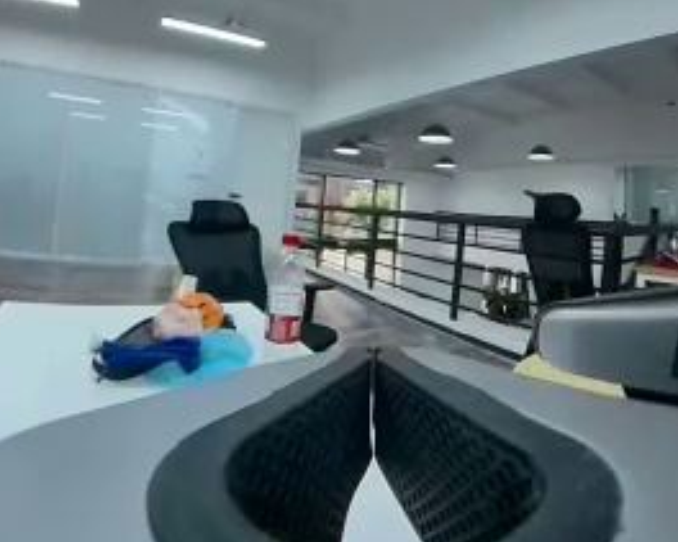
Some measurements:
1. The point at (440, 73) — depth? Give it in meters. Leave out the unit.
3.068
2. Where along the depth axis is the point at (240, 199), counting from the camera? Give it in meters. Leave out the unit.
5.310
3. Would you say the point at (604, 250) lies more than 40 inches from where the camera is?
Yes
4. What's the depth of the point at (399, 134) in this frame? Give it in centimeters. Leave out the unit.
529.1
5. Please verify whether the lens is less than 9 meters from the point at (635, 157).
Yes
